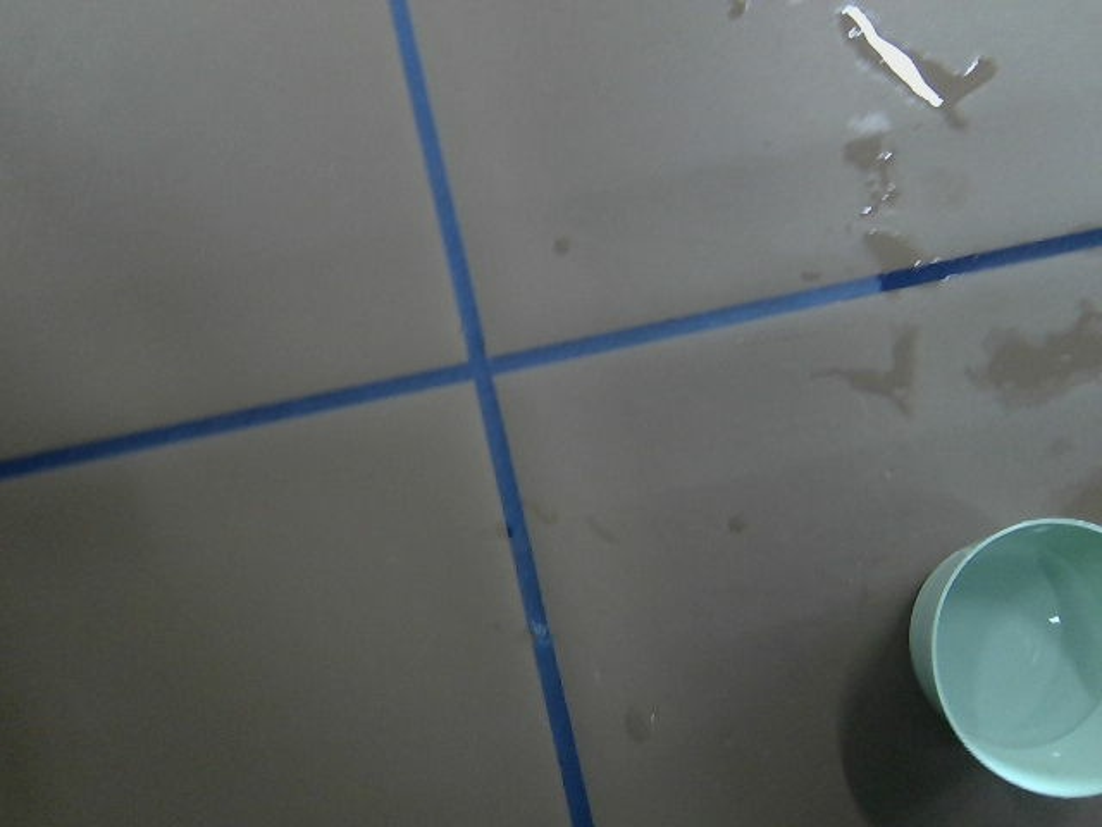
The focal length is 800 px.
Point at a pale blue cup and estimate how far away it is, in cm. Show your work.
Pixel: (1008, 612)
Edges: (1005, 529), (1005, 779)
Size in the image = 779 - 529 = 250 px
True size ≈ 11.4 cm
Distance = focal length · true size / size in the image = 800 · 11.4 / 250 = 36.5 cm
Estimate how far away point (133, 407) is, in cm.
38.9
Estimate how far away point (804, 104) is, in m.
0.43
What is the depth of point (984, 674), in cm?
38.4
